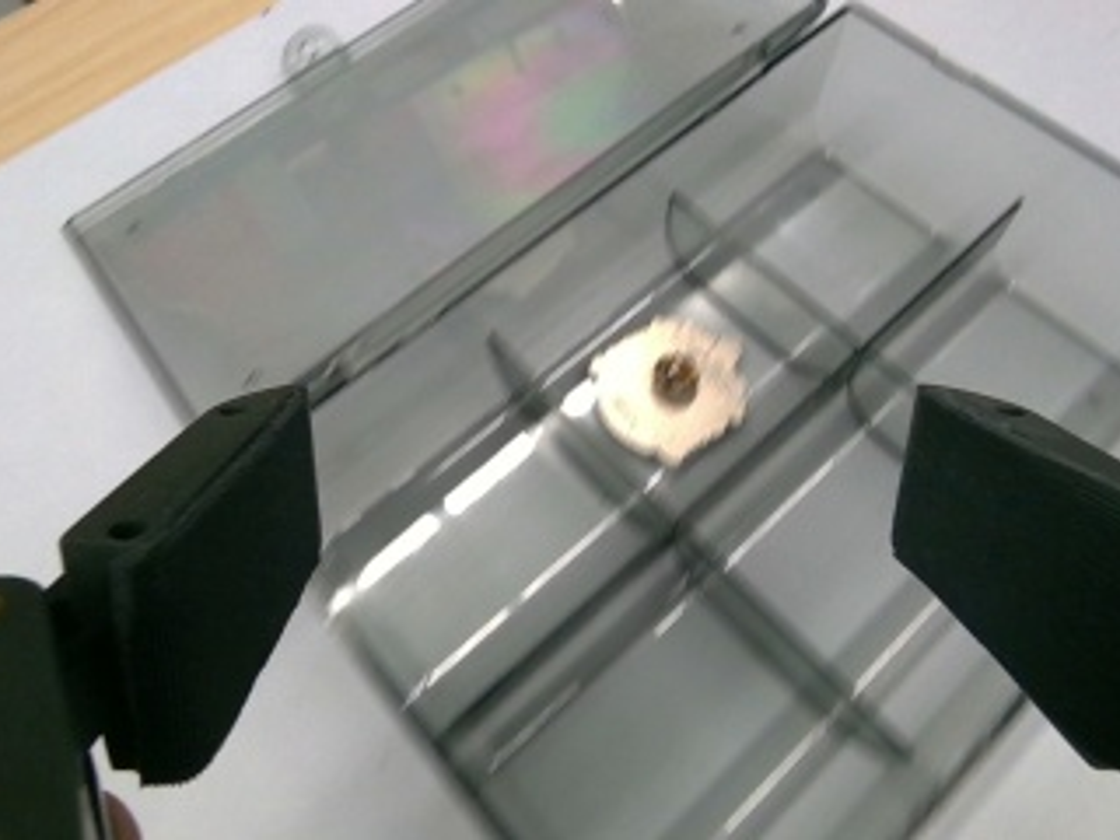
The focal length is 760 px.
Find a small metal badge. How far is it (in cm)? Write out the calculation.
Pixel: (670, 379)
Edges: (607, 428), (740, 344)
Apparent size = sqrt((740 - 607)**2 + (428 - 344)**2) = 157 px
Real size ~ 4.1 cm
Depth = focal length * real size / apparent size = 760 * 4.1 / 157 = 19.8 cm
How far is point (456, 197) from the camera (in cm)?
21.7
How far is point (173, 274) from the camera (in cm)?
20.9
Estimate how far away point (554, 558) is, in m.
0.176
